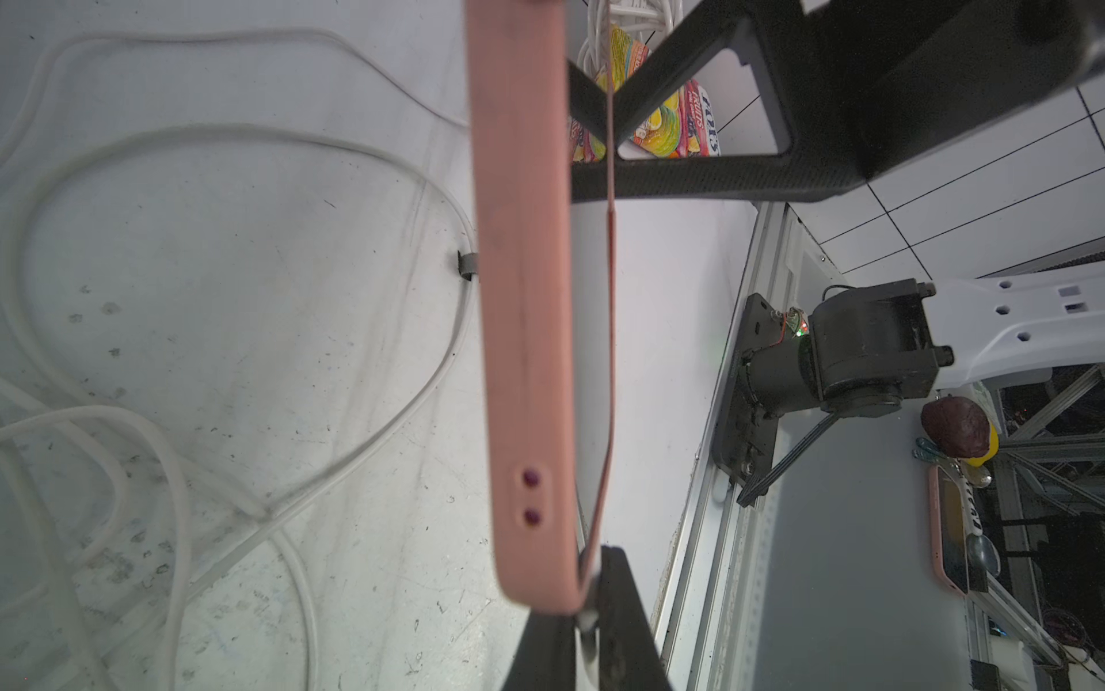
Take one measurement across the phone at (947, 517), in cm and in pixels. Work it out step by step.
Physical size ≈ 15.9 cm
Opposite edges: (946, 470), (950, 588)
Size in the image = √((950 - 946)² + (588 - 470)²) = 118 px
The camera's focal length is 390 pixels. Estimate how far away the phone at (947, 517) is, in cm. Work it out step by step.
Distance = focal length × physical size / size in the image = 390 × 15.9 / 118 = 52.6 cm
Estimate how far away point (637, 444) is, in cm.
30.2
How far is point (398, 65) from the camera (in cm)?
26.6
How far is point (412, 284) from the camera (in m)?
0.23
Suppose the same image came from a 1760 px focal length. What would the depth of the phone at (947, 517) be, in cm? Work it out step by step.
Distance = focal length × physical size / size in the image = 1760 × 15.9 / 118 = 237.2 cm
